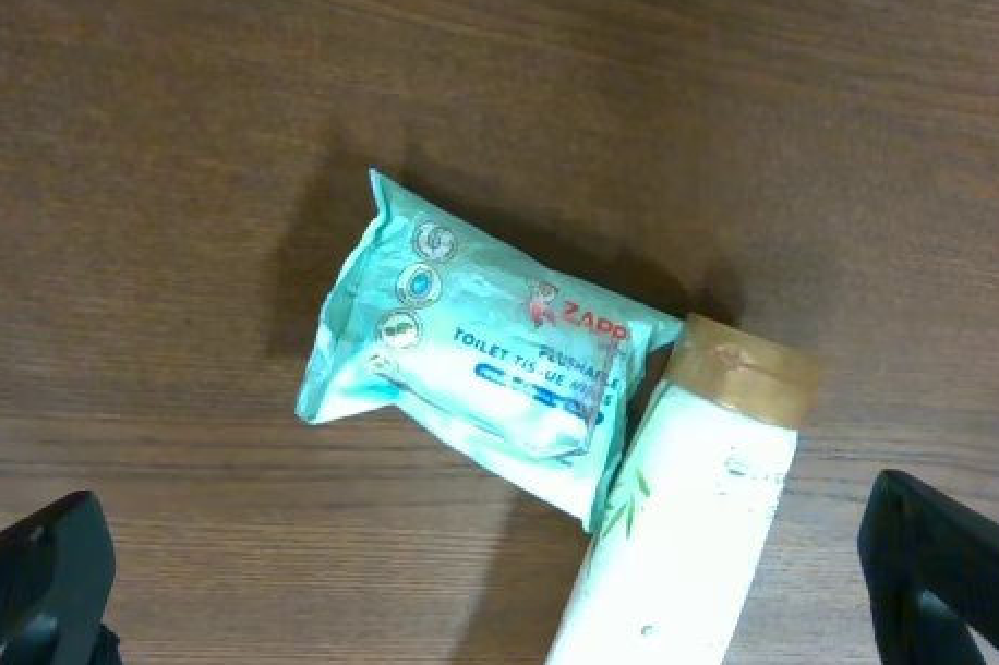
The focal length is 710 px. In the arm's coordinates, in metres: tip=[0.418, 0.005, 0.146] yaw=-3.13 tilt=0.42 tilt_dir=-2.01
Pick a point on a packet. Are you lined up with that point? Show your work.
Packet: at (472, 339)
Spot straight below the gripper: (388, 358)
Error right in the picture ~ 0.026 m
Error up in the picture ~ 0.006 m
Picture right, in the arm's axes = (cos(yaw), sin(yaw)) = (cos(-3.13), sin(-3.13)) = (-1.000, -0.012)
Picture up, in the arm's axes = (-sin(yaw), cos(yaw)) = (0.012, -1.000)
Move = error right * picture right + error up * picture up = 0.026 * (-1.000, -0.012) + 0.006 * (0.012, -1.000) = (-0.026, -0.006) m
Target = tip + move = (0.418, 0.005) + (-0.026, -0.006) = (0.392, -0.001) m
Distance to move = sqrt((-0.026)**2 + (-0.006)**2) = 0.027 m
Lined up (within 0.02 m)? 0.027 >= 0.02, so no
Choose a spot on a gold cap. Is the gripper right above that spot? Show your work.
Gold cap: at (762, 378)
Spot straight below the gripper: (388, 358)
Error right in the picture ~ 0.121 m
Error up in the picture ~ -0.008 m
Picture right, in the arm's axes = (cos(yaw), sin(yaw)) = (cos(-3.13), sin(-3.13)) = (-1.000, -0.012)
Picture up, in the arm's axes = (-sin(yaw), cos(yaw)) = (0.012, -1.000)
Move = error right * picture right + error up * picture up = 0.121 * (-1.000, -0.012) + (-0.008) * (0.012, -1.000) = (-0.121, 0.007) m
Target = tip + move = (0.418, 0.005) + (-0.121, 0.007) = (0.297, 0.012) m
Distance to move = sqrt((-0.121)**2 + 0.007**2) = 0.121 m
Lined up (within 0.02 m)? 0.121 >= 0.02, so no
